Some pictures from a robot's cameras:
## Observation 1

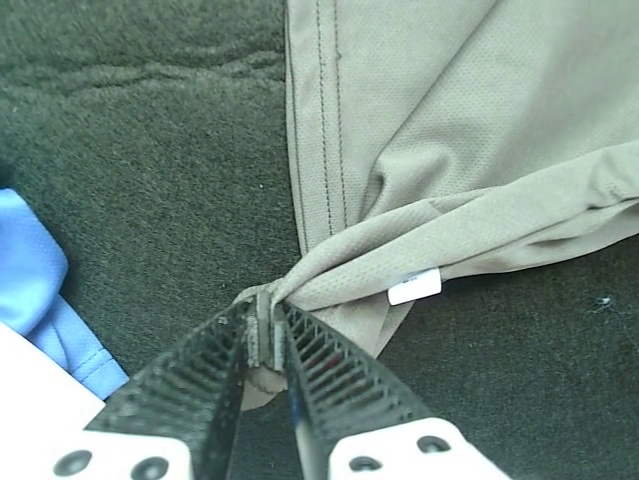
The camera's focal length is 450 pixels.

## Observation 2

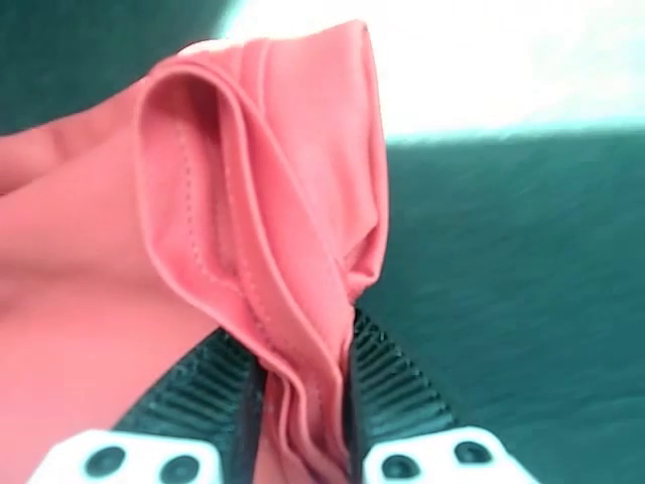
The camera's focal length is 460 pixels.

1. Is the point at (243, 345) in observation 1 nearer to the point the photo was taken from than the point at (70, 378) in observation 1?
yes
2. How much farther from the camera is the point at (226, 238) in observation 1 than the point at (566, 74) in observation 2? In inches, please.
1.3 inches
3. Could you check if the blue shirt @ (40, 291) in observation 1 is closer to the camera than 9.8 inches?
yes
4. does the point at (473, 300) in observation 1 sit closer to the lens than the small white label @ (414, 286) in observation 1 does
no
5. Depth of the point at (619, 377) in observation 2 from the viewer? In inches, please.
around 6.6 inches
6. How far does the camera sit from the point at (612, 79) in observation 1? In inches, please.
around 6.3 inches
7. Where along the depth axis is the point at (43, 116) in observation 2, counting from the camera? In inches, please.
around 6.0 inches
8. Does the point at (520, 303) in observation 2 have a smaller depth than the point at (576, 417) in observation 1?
yes
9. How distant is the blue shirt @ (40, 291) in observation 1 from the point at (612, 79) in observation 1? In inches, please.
around 8.8 inches
